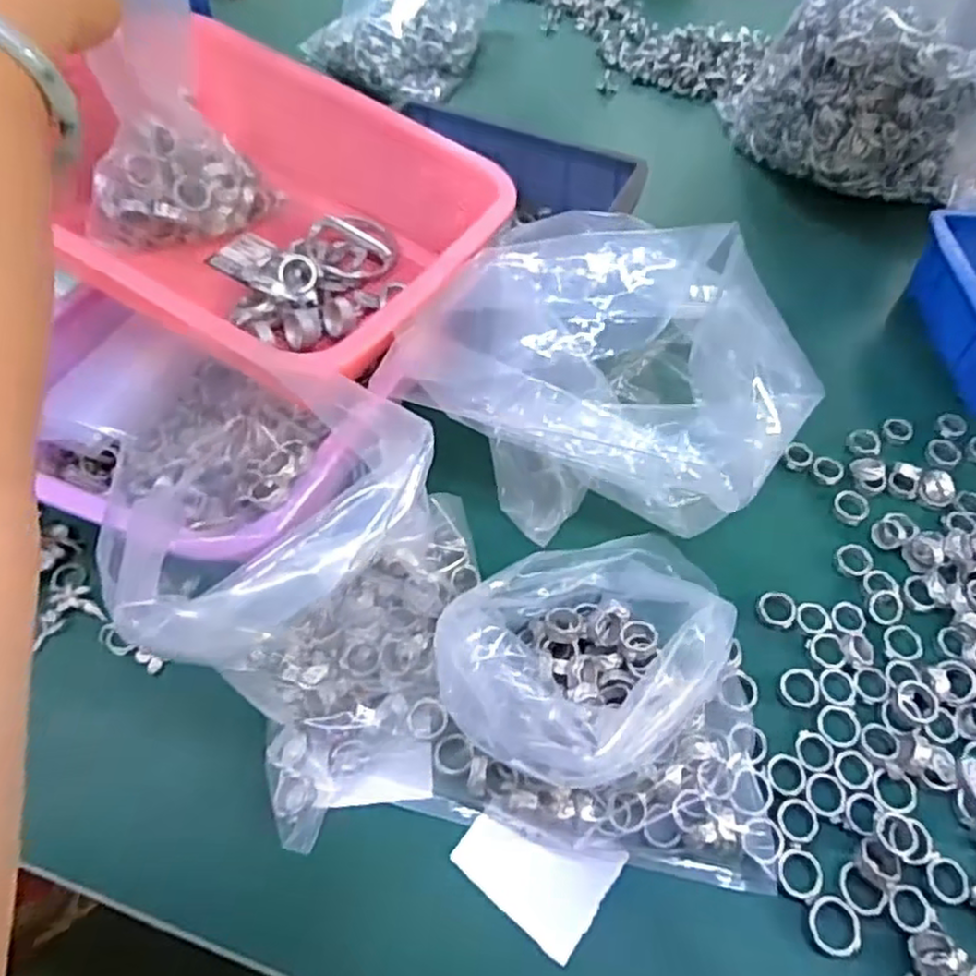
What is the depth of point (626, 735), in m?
0.33
